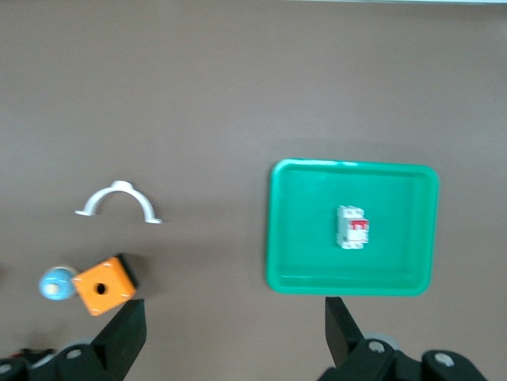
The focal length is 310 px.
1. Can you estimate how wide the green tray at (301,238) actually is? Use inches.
About 13.3 inches
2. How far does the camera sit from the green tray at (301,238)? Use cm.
About 62.0 centimetres
